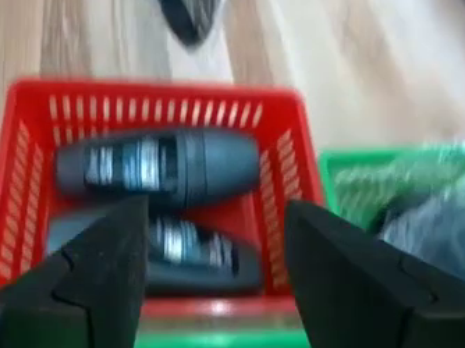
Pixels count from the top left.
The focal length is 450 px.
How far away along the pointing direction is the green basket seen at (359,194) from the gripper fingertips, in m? 0.111 metres.
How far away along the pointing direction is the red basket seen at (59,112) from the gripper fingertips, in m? 0.136 metres.
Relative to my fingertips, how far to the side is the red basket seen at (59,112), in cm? 7.3 centimetres to the left.
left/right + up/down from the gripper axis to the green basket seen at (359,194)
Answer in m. 0.085 metres to the right, 0.054 metres down.
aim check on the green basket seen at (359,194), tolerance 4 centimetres No.
